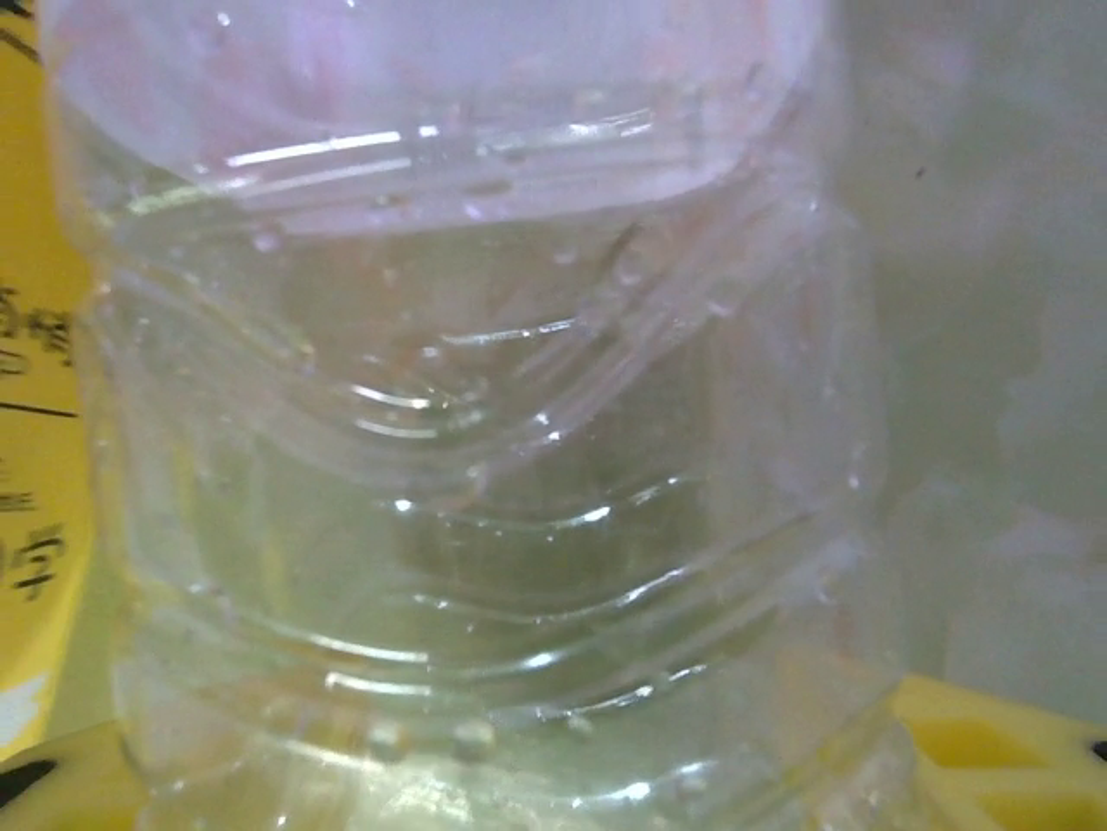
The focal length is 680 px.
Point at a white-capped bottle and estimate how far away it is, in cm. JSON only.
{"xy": [485, 485], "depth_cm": 10.4}
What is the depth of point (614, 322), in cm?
10.1
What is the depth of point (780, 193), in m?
0.098
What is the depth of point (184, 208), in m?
0.109
